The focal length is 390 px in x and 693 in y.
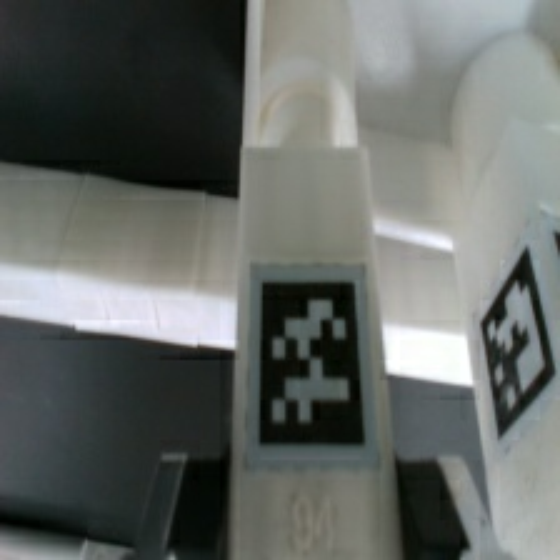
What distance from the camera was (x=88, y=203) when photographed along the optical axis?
161 mm

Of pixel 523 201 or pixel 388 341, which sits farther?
pixel 388 341

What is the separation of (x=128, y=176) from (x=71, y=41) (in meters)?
0.037

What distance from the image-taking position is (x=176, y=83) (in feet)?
0.474

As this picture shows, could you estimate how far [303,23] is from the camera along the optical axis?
0.316ft

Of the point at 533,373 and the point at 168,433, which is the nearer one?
the point at 533,373

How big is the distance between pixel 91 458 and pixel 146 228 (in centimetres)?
19.5

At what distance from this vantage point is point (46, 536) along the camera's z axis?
38.6cm

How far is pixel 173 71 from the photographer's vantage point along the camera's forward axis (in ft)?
0.467

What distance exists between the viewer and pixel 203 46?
13.7 cm

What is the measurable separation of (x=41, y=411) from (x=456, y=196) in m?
0.273

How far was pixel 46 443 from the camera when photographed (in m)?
0.298

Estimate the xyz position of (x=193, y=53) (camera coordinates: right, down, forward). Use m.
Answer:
(-0.032, -0.044, 0.138)

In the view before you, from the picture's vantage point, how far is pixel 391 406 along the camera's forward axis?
0.787 ft

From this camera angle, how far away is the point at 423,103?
13.9 centimetres

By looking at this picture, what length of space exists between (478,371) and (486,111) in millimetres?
46

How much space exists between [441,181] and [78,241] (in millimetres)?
138

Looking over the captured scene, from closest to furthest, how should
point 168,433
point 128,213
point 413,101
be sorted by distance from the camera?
point 413,101
point 128,213
point 168,433

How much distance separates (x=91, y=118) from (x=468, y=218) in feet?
0.455

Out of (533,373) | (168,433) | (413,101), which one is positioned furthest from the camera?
(168,433)

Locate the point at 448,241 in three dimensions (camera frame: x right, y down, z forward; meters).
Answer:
(0.059, -0.007, 0.141)

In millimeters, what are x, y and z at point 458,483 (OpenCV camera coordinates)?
(32, 22, 73)

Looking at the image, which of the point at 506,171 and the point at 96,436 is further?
the point at 96,436
